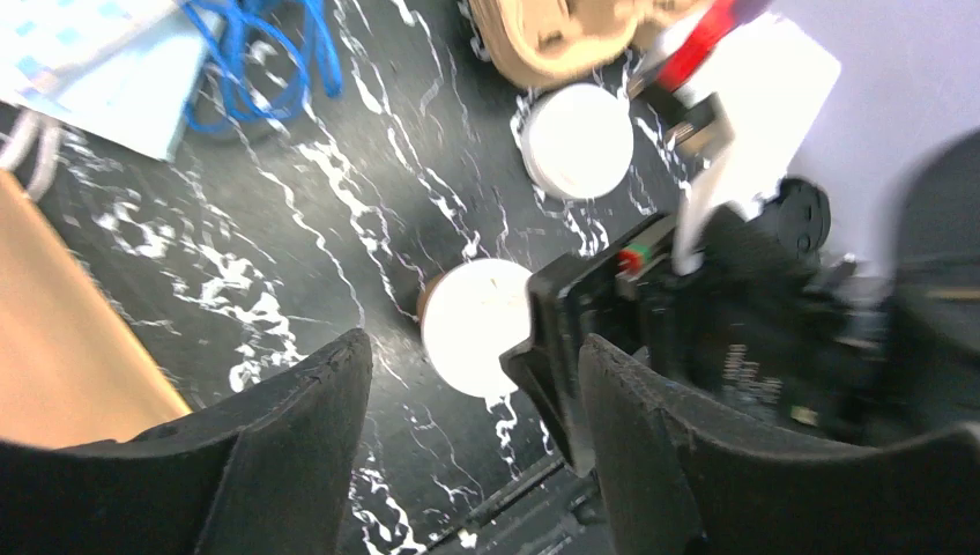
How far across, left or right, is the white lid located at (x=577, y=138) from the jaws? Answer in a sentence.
With respect to the gripper tips, the lateral displacement of the white lid located at (x=577, y=138) is 7.8 centimeters to the right.
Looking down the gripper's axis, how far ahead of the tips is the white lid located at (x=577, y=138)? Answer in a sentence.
Measured along the approach axis, the fingertips are short of the white lid located at (x=577, y=138) by 25.6 centimeters.
